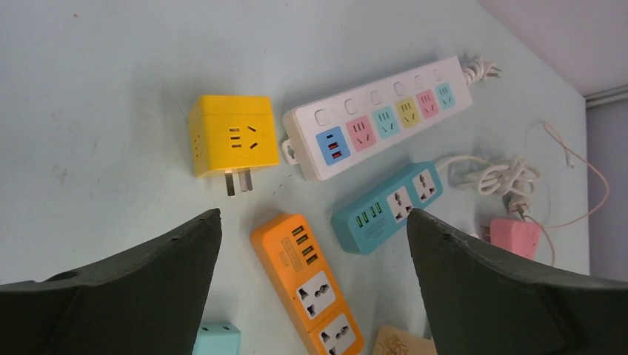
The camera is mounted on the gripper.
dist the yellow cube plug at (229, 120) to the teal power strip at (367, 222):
18.1 centimeters
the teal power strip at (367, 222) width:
5.5 centimeters
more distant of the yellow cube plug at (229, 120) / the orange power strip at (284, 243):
the orange power strip
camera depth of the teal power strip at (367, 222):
34.3 centimeters
